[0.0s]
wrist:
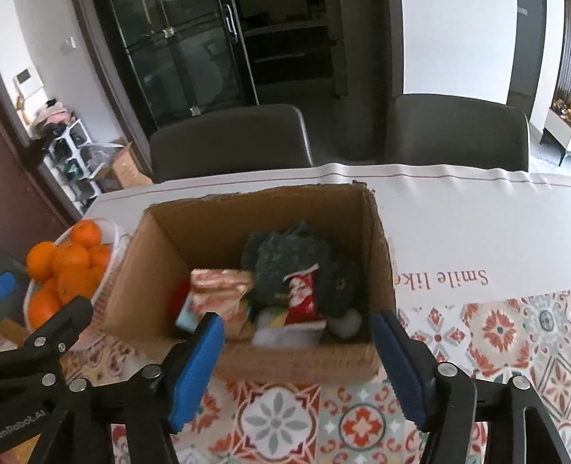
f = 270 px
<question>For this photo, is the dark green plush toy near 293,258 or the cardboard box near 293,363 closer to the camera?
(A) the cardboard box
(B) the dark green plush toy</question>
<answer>A</answer>
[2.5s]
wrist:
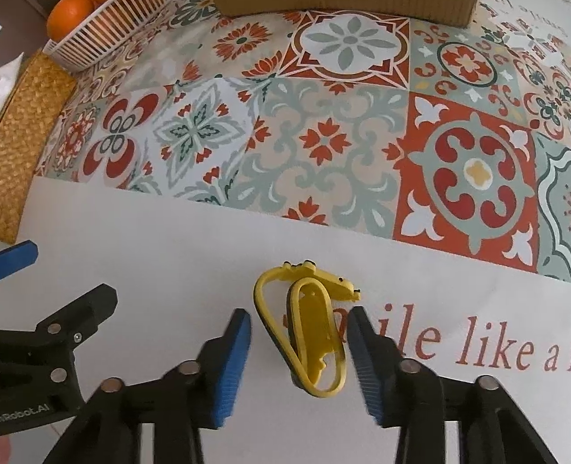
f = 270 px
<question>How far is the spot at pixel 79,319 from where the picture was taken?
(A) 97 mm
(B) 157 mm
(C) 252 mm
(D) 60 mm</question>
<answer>A</answer>
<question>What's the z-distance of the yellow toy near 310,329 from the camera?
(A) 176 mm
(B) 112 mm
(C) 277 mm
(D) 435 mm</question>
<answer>B</answer>
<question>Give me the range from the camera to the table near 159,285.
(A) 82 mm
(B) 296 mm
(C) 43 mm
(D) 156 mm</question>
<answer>D</answer>
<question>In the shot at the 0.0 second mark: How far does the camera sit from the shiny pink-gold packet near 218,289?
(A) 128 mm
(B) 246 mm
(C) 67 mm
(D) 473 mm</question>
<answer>B</answer>
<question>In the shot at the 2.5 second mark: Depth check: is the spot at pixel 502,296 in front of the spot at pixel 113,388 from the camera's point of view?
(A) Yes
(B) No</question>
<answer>B</answer>
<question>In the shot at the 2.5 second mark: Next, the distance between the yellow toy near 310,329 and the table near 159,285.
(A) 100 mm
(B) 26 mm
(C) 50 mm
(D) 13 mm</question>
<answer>A</answer>
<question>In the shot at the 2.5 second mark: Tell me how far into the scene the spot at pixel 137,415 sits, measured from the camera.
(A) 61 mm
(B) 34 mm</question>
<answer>A</answer>
